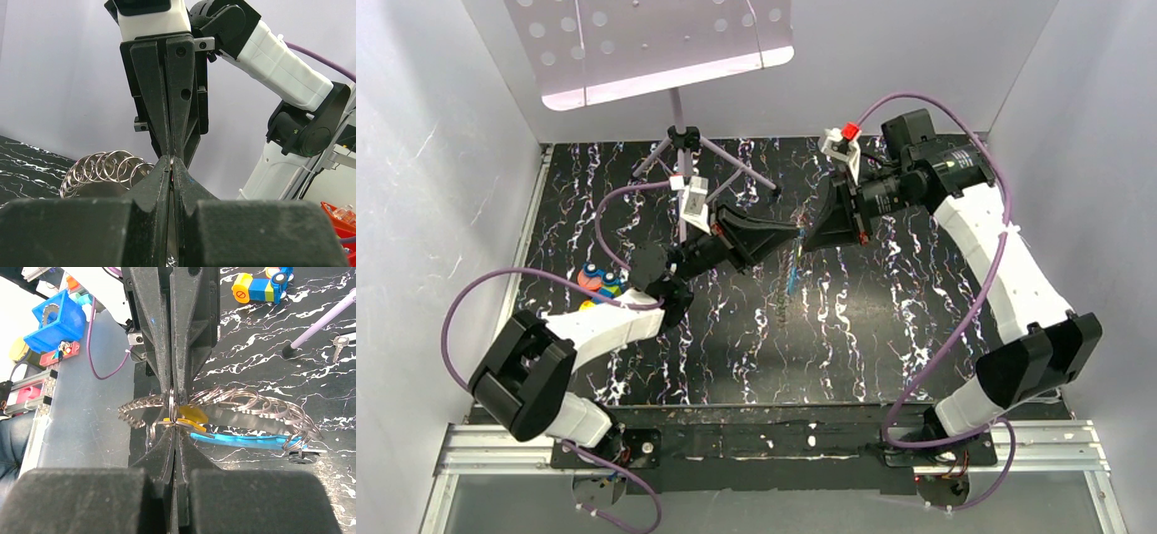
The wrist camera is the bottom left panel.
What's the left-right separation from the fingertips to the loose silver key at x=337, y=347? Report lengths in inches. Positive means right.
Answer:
12.0
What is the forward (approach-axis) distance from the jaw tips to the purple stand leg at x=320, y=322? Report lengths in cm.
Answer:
25.2
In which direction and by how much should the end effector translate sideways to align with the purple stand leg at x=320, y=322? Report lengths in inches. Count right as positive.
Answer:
9.4
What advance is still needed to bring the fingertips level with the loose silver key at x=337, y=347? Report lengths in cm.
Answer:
26.9
